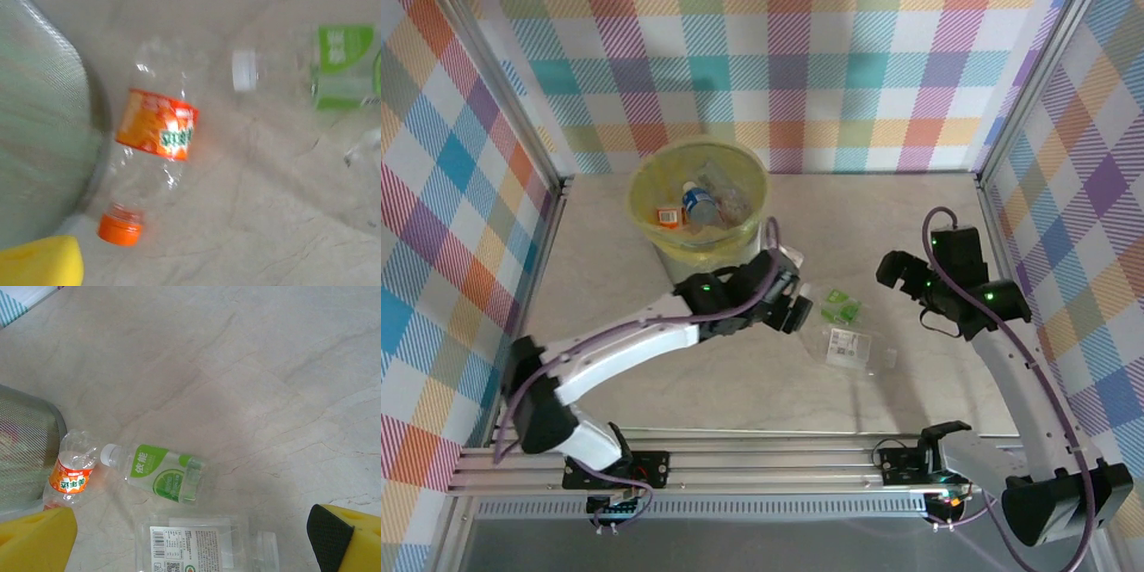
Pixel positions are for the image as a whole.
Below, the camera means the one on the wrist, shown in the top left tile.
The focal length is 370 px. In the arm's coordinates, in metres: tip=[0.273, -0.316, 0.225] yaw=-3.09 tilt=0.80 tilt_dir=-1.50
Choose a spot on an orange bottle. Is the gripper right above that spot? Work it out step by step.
Orange bottle: at (156, 125)
Going straight down, the gripper lands at: (250, 249)
Offset right in the picture ~ -0.065 m
Offset up in the picture ~ 0.081 m
Picture right, in the arm's axes = (cos(yaw), sin(yaw)) = (cos(-3.09), sin(-3.09)) = (-0.999, -0.052)
Picture up, in the arm's axes = (-sin(yaw), cos(yaw)) = (0.052, -0.999)
Move = offset right * picture right + offset up * picture up = -0.065 * (-0.999, -0.052) + 0.081 * (0.052, -0.999) = (0.069, -0.078) m
Target = tip + move = (0.273, -0.316) + (0.069, -0.078) = (0.342, -0.394) m
Distance to move = sqrt(0.069**2 + (-0.078)**2) = 0.104 m
Lined up (within 0.02 m)? 0.104 >= 0.02, so no
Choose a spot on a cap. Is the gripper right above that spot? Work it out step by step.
Cap: at (120, 225)
Going straight down, the gripper lands at: (250, 249)
Offset right in the picture ~ -0.093 m
Offset up in the picture ~ 0.017 m
Picture right, in the arm's axes = (cos(yaw), sin(yaw)) = (cos(-3.09), sin(-3.09)) = (-0.999, -0.052)
Picture up, in the arm's axes = (-sin(yaw), cos(yaw)) = (0.052, -0.999)
Move = offset right * picture right + offset up * picture up = -0.093 * (-0.999, -0.052) + 0.017 * (0.052, -0.999) = (0.094, -0.012) m
Target = tip + move = (0.273, -0.316) + (0.094, -0.012) = (0.367, -0.328) m
Distance to move = sqrt(0.094**2 + (-0.012)**2) = 0.095 m
Lined up (within 0.02 m)? 0.095 >= 0.02, so no
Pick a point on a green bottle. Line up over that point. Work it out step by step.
Green bottle: at (359, 65)
Going straight down, the gripper lands at: (250, 249)
Offset right in the picture ~ 0.078 m
Offset up in the picture ~ 0.122 m
Picture right, in the arm's axes = (cos(yaw), sin(yaw)) = (cos(-3.09), sin(-3.09)) = (-0.999, -0.052)
Picture up, in the arm's axes = (-sin(yaw), cos(yaw)) = (0.052, -0.999)
Move = offset right * picture right + offset up * picture up = 0.078 * (-0.999, -0.052) + 0.122 * (0.052, -0.999) = (-0.072, -0.126) m
Target = tip + move = (0.273, -0.316) + (-0.072, -0.126) = (0.201, -0.442) m
Distance to move = sqrt((-0.072)**2 + (-0.126)**2) = 0.145 m
Lined up before moving (within 0.02 m)? 0.145 >= 0.02, so no
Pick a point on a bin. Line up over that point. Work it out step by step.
Bin: at (6, 106)
Going straight down, the gripper lands at: (250, 249)
Offset right in the picture ~ -0.116 m
Offset up in the picture ~ 0.065 m
Picture right, in the arm's axes = (cos(yaw), sin(yaw)) = (cos(-3.09), sin(-3.09)) = (-0.999, -0.052)
Picture up, in the arm's axes = (-sin(yaw), cos(yaw)) = (0.052, -0.999)
Move = offset right * picture right + offset up * picture up = -0.116 * (-0.999, -0.052) + 0.065 * (0.052, -0.999) = (0.119, -0.059) m
Target = tip + move = (0.273, -0.316) + (0.119, -0.059) = (0.392, -0.375) m
Distance to move = sqrt(0.119**2 + (-0.059)**2) = 0.133 m
Lined up before moving (within 0.02 m)? 0.133 >= 0.02, so no
